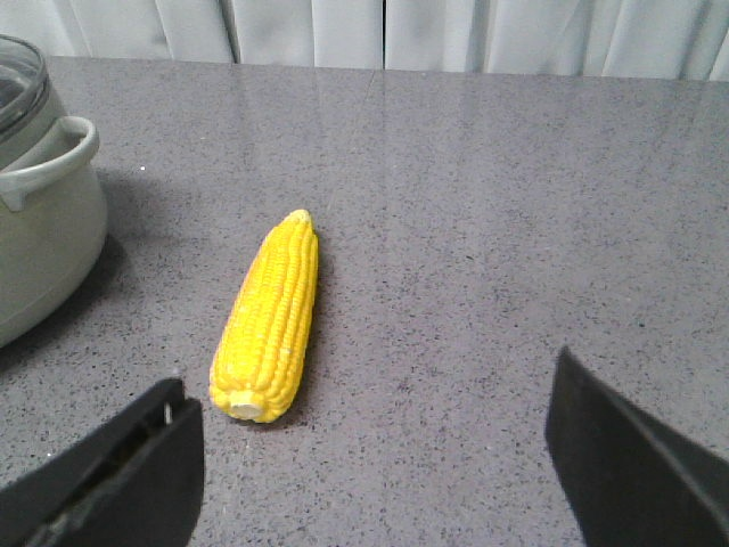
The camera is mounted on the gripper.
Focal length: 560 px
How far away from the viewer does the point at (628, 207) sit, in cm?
roughly 48.2 centimeters
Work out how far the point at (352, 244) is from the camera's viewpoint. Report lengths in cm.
roughly 45.3 centimeters
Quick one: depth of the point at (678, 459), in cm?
roughly 7.8 centimeters
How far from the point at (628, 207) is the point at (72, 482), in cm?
roughly 49.2 centimeters
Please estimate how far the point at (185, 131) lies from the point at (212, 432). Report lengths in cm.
roughly 37.9 centimeters
